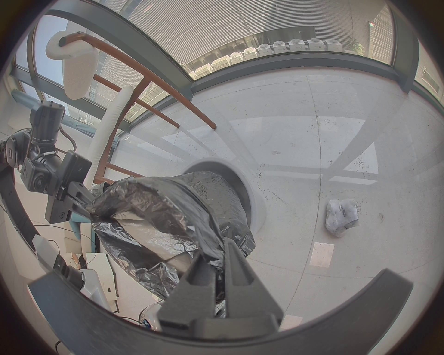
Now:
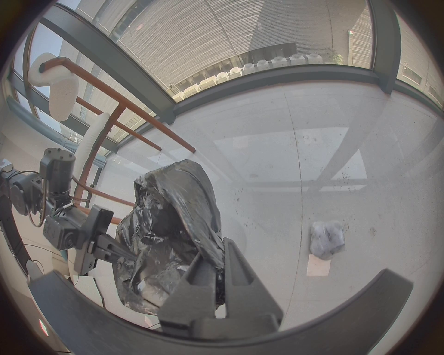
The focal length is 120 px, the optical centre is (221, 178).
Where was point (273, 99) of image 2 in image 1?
[295, 81]
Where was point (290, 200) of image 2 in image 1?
[309, 178]
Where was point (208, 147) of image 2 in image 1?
[229, 124]
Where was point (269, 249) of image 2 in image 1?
[288, 222]
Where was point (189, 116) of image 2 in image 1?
[207, 94]
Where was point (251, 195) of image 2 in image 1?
[273, 171]
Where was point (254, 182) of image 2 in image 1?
[276, 159]
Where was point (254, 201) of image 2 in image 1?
[275, 177]
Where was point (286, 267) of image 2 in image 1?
[302, 241]
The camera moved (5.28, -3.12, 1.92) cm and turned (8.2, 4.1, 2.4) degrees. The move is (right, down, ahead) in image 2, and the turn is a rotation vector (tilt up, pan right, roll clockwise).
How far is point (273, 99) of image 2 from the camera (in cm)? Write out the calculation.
In image 1: (295, 81)
Lens distortion: too large to triangulate
Depth by eye ≈ 50.4 cm
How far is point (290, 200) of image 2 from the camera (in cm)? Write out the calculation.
In image 1: (309, 178)
Lens distortion: too large to triangulate
Depth by eye ≈ 34.1 cm
